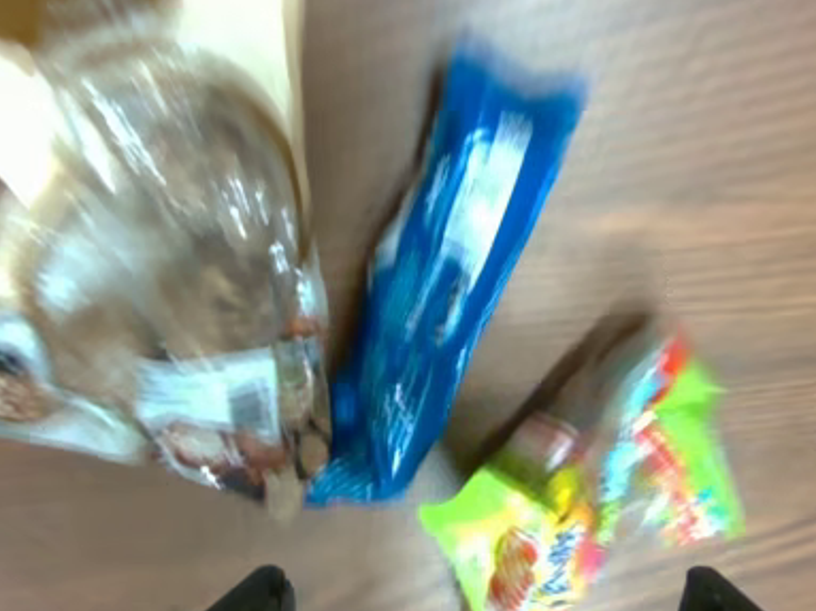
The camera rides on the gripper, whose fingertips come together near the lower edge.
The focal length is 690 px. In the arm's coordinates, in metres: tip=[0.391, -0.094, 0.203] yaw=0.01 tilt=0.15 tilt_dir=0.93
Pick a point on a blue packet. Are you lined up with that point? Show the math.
Blue packet: at (446, 254)
Going straight down, the gripper lands at: (432, 303)
Gap right in the image ≈ 0.004 m
Gap up in the image ≈ 0.019 m
Image right, in the arm's axes = (cos(yaw), sin(yaw)) = (cos(0.01), sin(0.01)) = (1.000, 0.010)
Image up, in the arm's axes = (-sin(yaw), cos(yaw)) = (-0.010, 1.000)
Move = gap right × image right + gap up × image up = 0.004 × (1.000, 0.010) + 0.019 × (-0.010, 1.000) = (0.004, 0.019) m
New position = tip + move = (0.391, -0.094) + (0.004, 0.019) = (0.395, -0.075) m
Length of the move = √(0.004² + 0.019²) = 0.019 m
Lined up (within 0.02 m)? 0.019 < 0.02, so yes
